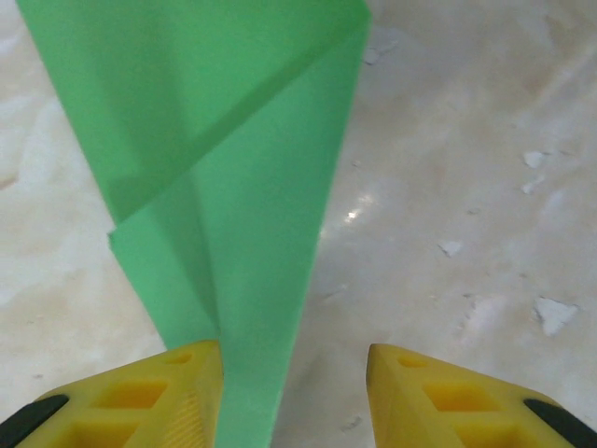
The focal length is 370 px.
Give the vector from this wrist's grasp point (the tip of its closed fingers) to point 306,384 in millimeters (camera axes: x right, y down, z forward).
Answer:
(4, 18, 28)

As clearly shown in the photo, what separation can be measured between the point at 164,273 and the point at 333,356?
0.207 feet

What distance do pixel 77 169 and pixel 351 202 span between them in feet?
0.319

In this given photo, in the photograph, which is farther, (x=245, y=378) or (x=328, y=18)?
(x=328, y=18)

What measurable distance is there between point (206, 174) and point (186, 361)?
0.223ft

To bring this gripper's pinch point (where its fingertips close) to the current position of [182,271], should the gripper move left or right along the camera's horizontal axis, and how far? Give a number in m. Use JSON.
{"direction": "left", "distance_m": 0.038}

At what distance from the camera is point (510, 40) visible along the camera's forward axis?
5.67 inches

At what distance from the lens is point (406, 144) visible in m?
0.135

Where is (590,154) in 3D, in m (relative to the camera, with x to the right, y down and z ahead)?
(0.114, -0.028, 0.138)

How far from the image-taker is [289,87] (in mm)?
135

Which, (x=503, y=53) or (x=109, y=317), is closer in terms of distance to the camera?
(x=109, y=317)

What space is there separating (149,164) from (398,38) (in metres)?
0.106

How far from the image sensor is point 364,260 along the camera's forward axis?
12.8 cm

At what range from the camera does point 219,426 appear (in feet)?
0.379

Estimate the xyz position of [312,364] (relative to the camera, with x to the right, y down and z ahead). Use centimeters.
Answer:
(0.7, 4.6, 12.2)

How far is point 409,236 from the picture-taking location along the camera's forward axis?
0.130 meters

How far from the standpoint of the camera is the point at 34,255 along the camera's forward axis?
0.123 metres

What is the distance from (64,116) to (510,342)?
177 mm

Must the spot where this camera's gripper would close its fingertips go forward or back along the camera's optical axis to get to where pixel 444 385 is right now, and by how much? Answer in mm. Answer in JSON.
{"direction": "back", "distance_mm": 23}

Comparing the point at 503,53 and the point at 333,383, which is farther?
the point at 503,53

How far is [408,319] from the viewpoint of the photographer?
126 millimetres

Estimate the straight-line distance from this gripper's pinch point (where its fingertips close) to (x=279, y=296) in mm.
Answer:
32

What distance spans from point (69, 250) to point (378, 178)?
0.111 m

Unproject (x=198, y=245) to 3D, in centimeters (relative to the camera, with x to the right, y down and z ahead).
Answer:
(-3.2, 0.6, 12.5)

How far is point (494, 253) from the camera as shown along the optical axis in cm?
13.1
